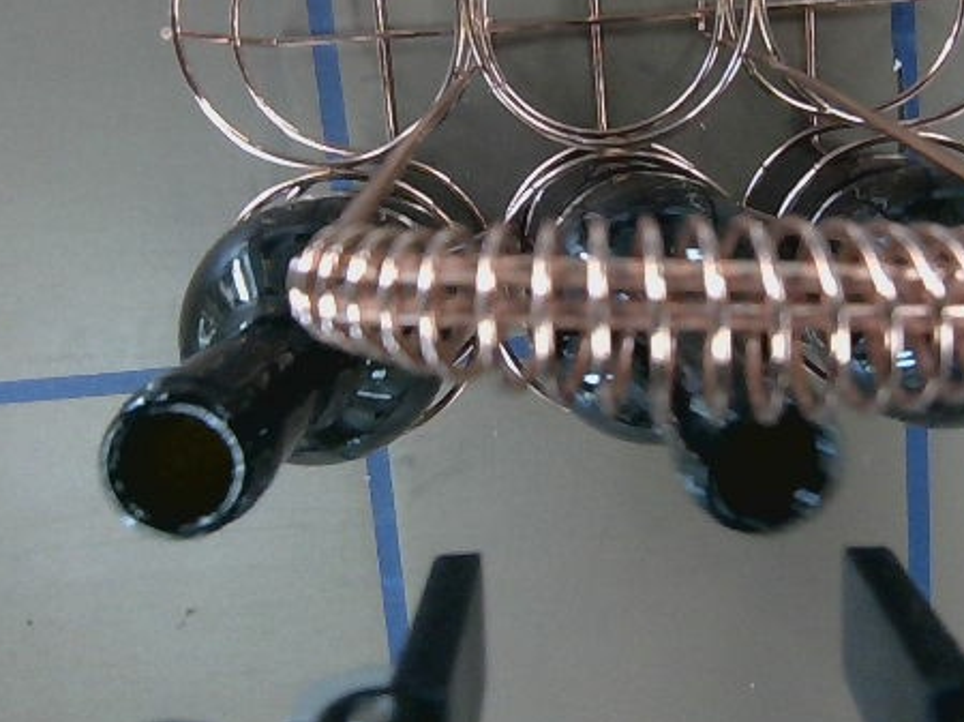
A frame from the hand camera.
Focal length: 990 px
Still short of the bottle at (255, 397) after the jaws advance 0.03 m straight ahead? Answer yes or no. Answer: No
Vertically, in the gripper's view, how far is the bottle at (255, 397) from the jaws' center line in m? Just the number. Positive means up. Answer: 0.029
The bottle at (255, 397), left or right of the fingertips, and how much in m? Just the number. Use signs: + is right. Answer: -0.071
